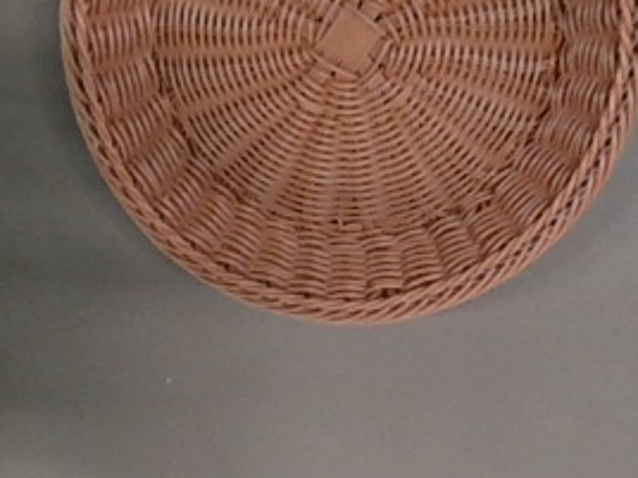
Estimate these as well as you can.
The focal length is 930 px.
In the comparison between pixel column 89, row 424 and pixel column 477, row 151, the closer to the camera is pixel column 477, row 151.
Pixel column 458, row 388 appears at a camera distance of 23.0 inches.
The distance from the camera to pixel column 563, row 372 is 22.6 inches.
